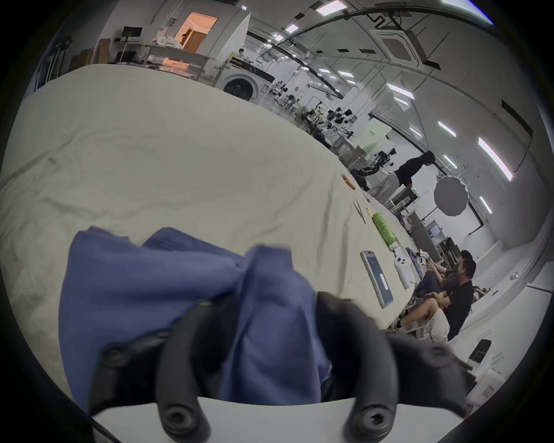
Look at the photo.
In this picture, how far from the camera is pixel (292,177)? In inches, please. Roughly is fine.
16 inches

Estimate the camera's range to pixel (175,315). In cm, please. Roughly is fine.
11 centimetres

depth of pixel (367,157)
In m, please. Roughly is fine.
4.47 metres

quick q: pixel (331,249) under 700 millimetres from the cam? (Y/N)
Y

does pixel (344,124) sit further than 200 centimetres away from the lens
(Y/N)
Y

